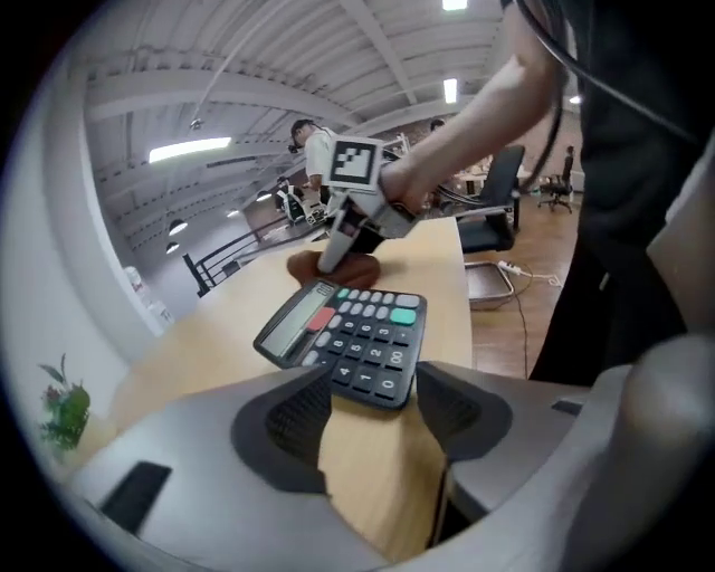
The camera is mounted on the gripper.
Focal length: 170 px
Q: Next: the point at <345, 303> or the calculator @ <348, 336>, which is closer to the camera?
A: That's the calculator @ <348, 336>.
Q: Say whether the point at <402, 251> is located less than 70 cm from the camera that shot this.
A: yep
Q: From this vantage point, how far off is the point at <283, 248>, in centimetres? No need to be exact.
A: About 115 cm from the camera.
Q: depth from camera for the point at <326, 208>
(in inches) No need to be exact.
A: The camera is 44 in from the point at <326, 208>.
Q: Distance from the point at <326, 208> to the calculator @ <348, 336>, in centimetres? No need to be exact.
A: I'd say 116 cm.
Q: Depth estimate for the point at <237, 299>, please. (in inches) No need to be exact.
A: 16 in from the camera.
